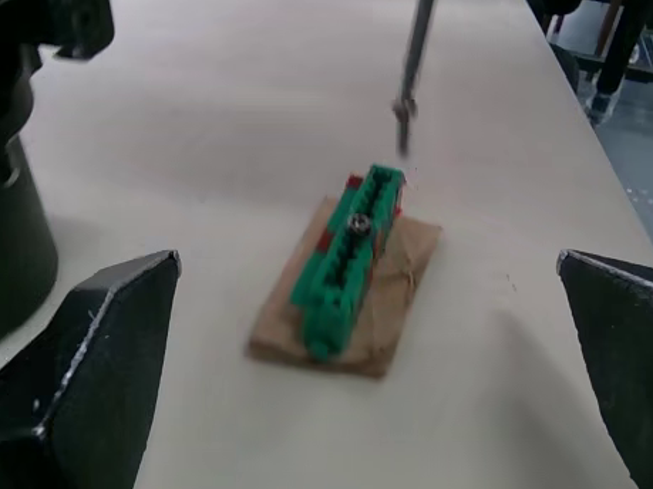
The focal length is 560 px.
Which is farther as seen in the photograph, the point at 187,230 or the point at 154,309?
the point at 187,230

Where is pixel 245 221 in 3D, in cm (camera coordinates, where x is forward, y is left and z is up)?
(13.0, 1.9, 0.6)

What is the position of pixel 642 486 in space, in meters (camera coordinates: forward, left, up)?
(0.075, -0.042, -0.032)

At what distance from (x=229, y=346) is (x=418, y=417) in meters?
0.036

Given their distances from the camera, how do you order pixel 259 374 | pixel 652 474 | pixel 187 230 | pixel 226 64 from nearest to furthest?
pixel 652 474
pixel 259 374
pixel 187 230
pixel 226 64

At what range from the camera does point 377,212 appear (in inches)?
4.64

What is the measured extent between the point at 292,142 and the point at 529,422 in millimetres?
94

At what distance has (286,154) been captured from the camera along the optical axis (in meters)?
0.150

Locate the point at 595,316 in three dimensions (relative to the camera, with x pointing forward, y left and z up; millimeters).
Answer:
(89, -43, -11)

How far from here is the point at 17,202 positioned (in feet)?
0.318

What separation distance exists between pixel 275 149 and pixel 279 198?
0.069 ft

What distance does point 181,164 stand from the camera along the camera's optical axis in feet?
0.476

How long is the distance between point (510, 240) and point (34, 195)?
10.0 cm

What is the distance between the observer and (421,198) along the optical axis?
138 mm

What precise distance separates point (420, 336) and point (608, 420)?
35mm

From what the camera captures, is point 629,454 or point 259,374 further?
point 259,374

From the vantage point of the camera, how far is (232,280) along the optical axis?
0.116m

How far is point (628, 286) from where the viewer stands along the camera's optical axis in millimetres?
80

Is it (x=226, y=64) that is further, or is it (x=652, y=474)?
(x=226, y=64)

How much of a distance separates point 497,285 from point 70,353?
0.274 ft

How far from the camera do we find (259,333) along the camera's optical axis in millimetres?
103

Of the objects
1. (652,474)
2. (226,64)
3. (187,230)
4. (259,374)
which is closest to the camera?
(652,474)

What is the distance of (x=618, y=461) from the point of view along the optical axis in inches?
3.53
